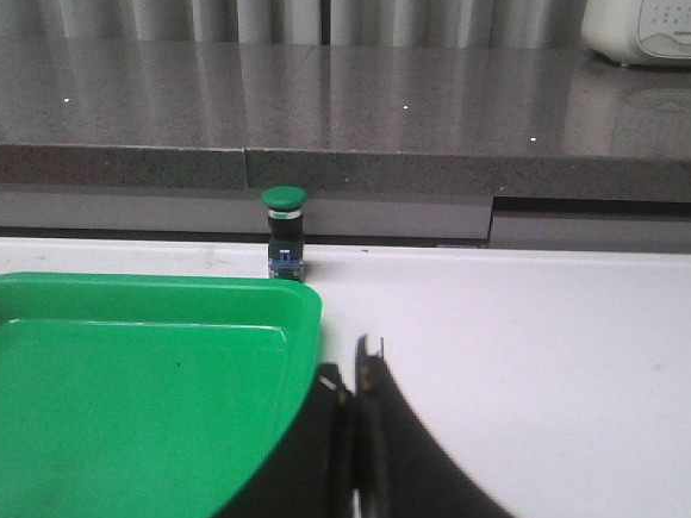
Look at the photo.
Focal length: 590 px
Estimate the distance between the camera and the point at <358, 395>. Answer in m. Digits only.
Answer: 0.097
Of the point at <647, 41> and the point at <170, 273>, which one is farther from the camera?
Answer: point at <647, 41>
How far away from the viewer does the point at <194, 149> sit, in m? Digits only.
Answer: 0.516
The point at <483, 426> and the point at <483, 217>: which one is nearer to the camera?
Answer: point at <483, 426>
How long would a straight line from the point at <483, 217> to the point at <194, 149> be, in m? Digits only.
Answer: 0.273
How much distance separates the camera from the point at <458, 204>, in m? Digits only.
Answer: 0.549
